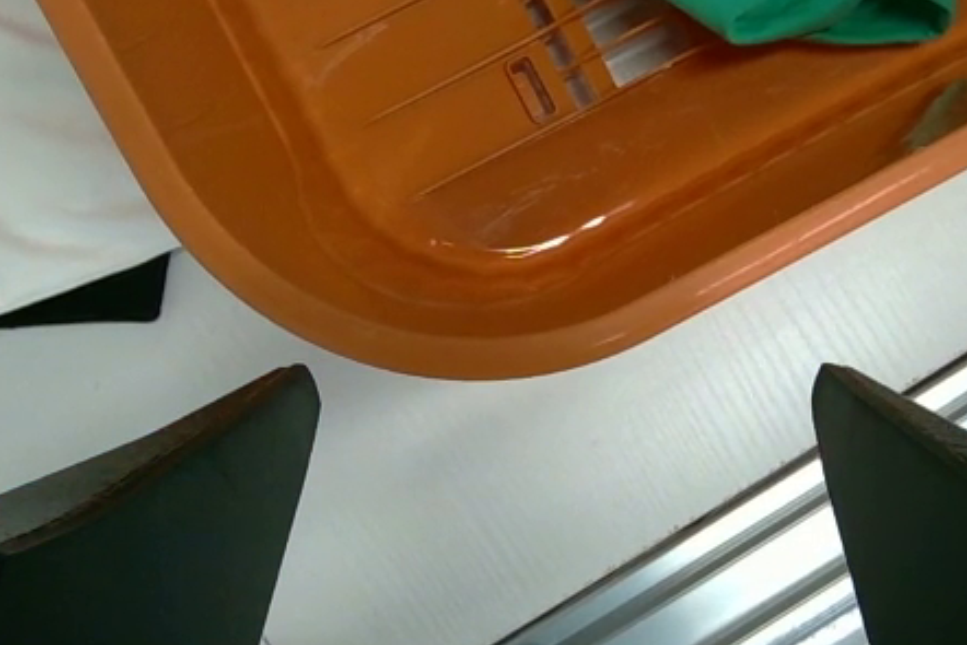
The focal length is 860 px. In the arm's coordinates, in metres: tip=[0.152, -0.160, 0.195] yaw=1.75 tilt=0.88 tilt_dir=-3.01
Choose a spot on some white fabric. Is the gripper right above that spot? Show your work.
White fabric: pixel (5, 200)
Going straight down, the gripper lands at: (557, 369)
Offset right in the image ~ -0.183 m
Offset up in the image ~ 0.045 m
Image right, in the arm's axes = (cos(yaw), sin(yaw)) = (cos(1.75), sin(1.75)) = (-0.178, 0.984)
Image up, in the arm's axes = (-sin(yaw), cos(yaw)) = (-0.984, -0.178)
Move = offset right * image right + offset up * image up = -0.183 * (-0.178, 0.984) + 0.045 * (-0.984, -0.178) = (-0.012, -0.188) m
Goal = tip + move = (0.152, -0.160) + (-0.012, -0.188) = (0.140, -0.348) m
Length of the move = sqrt((-0.012)**2 + (-0.188)**2) = 0.188 m
Lined up (within 0.02 m)? 0.188 >= 0.02, so no
